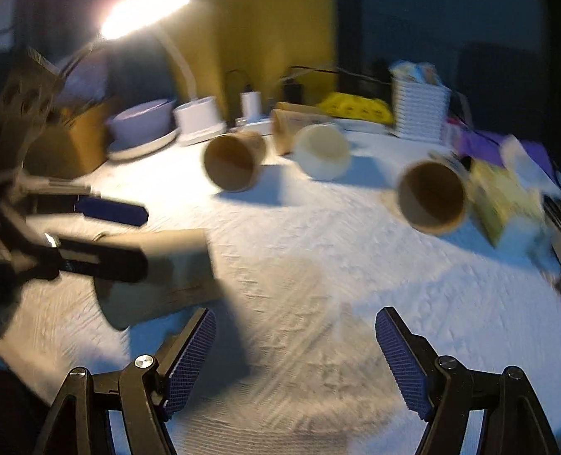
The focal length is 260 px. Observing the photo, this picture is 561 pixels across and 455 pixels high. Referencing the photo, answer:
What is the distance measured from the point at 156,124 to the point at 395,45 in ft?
1.833

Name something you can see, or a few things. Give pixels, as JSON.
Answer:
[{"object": "lamp", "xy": [145, 11]}]

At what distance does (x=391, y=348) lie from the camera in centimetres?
8.8

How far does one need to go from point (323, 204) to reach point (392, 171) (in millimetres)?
128

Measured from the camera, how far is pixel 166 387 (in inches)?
2.42

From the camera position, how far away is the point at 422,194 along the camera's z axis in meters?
0.235

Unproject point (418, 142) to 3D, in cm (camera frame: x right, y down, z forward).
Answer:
(25.3, -16.2, 41.0)

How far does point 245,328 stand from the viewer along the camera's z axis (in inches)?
6.43

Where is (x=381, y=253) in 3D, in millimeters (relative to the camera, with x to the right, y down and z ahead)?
(86, 22, 206)

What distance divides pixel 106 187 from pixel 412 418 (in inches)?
19.24

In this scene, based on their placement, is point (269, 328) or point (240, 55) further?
point (240, 55)

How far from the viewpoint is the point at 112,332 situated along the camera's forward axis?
16.1 centimetres

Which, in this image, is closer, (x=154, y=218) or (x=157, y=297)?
(x=157, y=297)

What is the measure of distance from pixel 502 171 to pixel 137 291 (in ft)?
1.212

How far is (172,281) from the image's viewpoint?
0.142 metres

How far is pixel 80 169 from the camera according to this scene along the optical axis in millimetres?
403

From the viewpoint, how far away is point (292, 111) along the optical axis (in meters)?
0.393

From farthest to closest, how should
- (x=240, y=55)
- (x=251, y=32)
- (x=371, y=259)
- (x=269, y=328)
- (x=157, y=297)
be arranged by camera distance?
(x=240, y=55) → (x=251, y=32) → (x=371, y=259) → (x=269, y=328) → (x=157, y=297)
